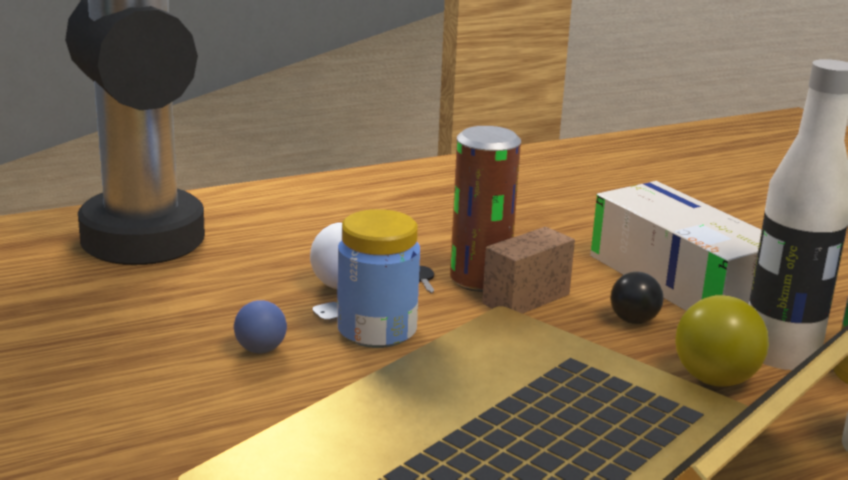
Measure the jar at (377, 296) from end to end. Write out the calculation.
Real size: about 10.6 cm
Endpoints: (377, 347), (379, 209)
Apparent size = sqrt((379 - 377)^2 + (347 - 209)^2) = 138 px
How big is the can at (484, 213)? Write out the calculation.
Real size: about 14.0 cm
Endpoints: (480, 291), (489, 126)
Apparent size = sqrt((489 - 480)^2 + (291 - 126)^2) = 165 px
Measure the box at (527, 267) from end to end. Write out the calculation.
Real size: about 7.0 cm
Endpoints: (523, 312), (531, 231)
Apparent size = sqrt((531 - 523)^2 + (312 - 231)^2) = 81 px
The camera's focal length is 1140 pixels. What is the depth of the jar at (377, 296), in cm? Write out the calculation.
Distance = focal length * real size / apparent size = 1140 * 10.6 / 138 = 87.6 cm
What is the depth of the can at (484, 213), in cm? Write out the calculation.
Distance = focal length * real size / apparent size = 1140 * 14.0 / 165 = 96.7 cm
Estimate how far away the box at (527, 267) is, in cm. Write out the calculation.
Distance = focal length * real size / apparent size = 1140 * 7.0 / 81 = 98.5 cm
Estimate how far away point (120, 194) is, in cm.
99.5
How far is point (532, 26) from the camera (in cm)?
207.2
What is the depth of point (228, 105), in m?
4.078
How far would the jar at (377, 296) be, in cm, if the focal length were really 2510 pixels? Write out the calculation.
Distance = focal length * real size / apparent size = 2510 * 10.6 / 138 = 192.8 cm
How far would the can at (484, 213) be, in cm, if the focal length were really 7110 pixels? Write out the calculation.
Distance = focal length * real size / apparent size = 7110 * 14.0 / 165 = 603.3 cm
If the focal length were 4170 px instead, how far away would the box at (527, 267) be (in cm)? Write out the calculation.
Distance = focal length * real size / apparent size = 4170 * 7.0 / 81 = 360.4 cm
